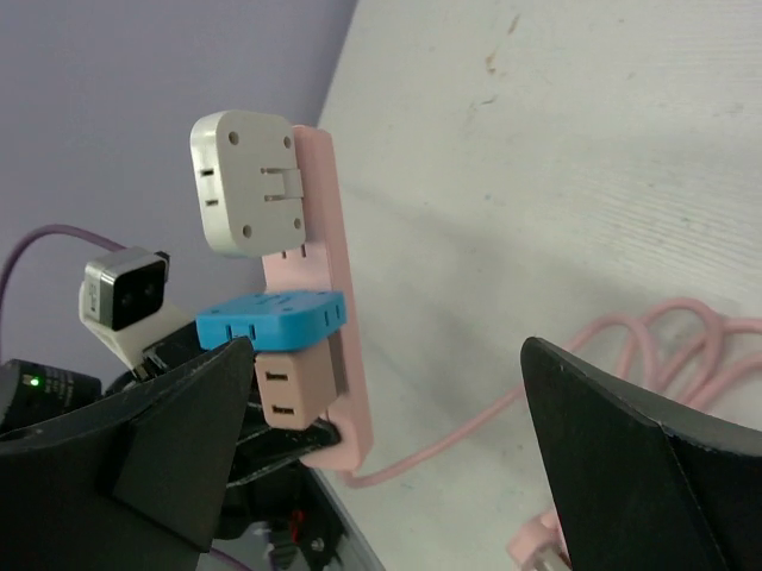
Relative to the end effector, the white adapter seen at (242, 149) falls on the left.
Relative to the end effector, the long pink power strip seen at (318, 264) falls on the left.
The white adapter seen at (242, 149) is at a depth of two hundred six millimetres.
